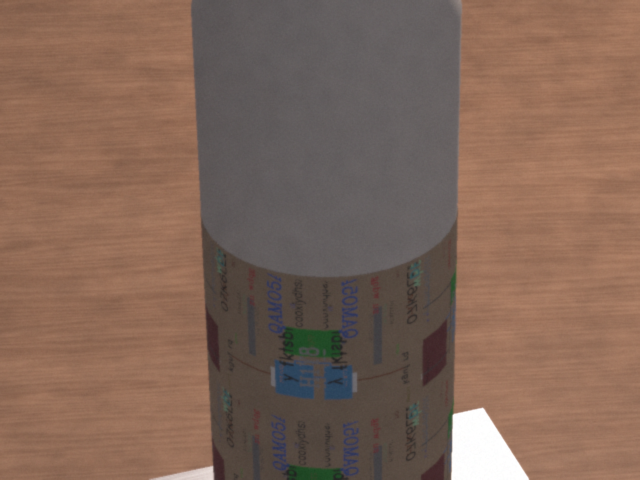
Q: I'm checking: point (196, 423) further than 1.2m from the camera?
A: yes
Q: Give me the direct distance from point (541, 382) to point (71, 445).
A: The segment joining point (541, 382) and point (71, 445) has a length of 0.47m.
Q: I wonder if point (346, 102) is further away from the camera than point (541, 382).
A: no
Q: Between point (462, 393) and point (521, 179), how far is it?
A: Point (521, 179) and point (462, 393) are 0.42m apart.
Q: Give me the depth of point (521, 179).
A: The depth of point (521, 179) is 2.70m.
